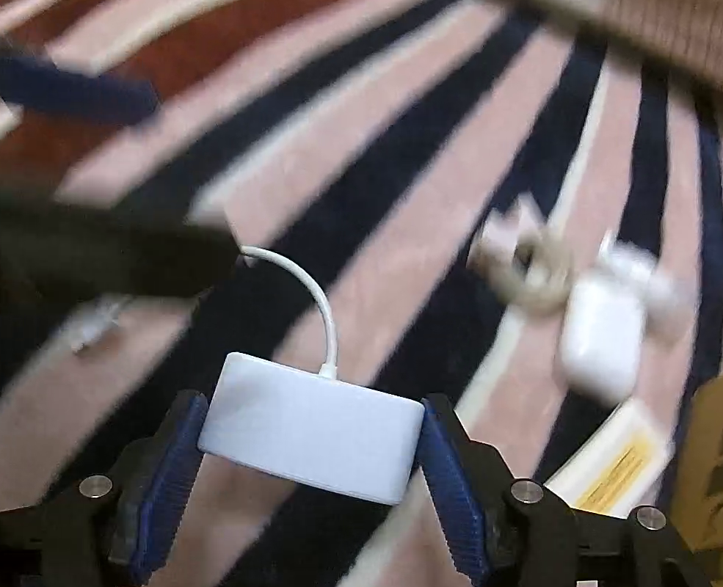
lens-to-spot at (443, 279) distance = 7.4 inches
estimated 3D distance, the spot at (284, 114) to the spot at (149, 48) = 4.6 inches
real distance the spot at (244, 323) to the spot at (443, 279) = 3.3 inches
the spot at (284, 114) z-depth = 8.8 inches
